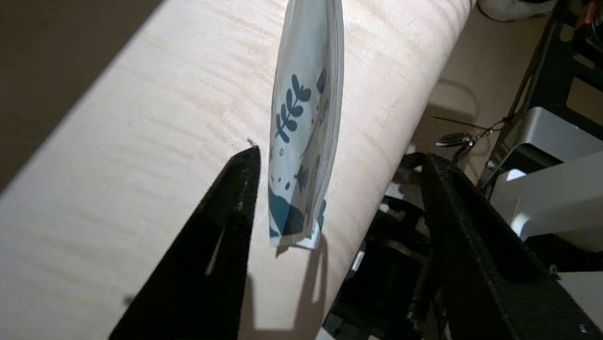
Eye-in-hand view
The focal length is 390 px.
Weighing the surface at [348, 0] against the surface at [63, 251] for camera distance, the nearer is the surface at [63, 251].
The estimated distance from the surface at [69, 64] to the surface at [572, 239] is 49 centimetres.
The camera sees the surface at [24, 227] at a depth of 22 centimetres.
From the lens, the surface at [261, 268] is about 24 centimetres away.
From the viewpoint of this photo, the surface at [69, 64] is 24 centimetres away.
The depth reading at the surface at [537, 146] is 42 centimetres.
